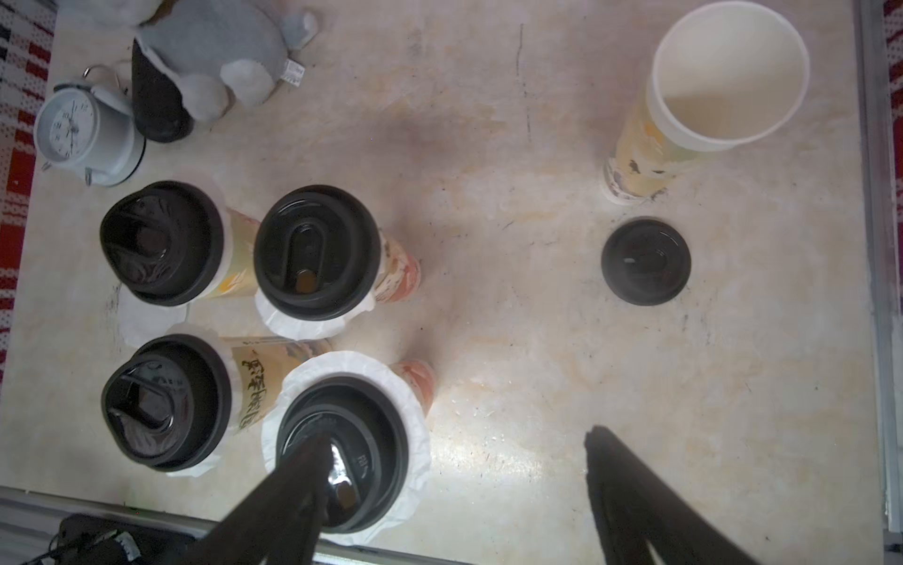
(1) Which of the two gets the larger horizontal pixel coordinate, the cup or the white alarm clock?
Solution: the cup
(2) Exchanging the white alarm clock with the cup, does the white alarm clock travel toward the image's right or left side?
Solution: right
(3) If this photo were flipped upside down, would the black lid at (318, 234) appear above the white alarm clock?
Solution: yes
